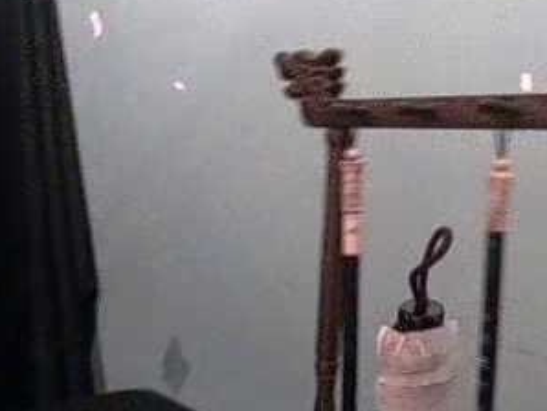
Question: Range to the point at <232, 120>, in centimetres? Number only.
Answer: 73.6

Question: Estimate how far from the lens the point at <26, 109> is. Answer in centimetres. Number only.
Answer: 98.8

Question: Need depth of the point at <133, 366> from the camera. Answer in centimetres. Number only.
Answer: 97.0

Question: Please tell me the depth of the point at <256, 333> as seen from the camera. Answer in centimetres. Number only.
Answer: 73.9

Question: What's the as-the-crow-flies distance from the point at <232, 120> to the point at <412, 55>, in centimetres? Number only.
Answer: 24.0

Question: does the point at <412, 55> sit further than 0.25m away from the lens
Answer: yes

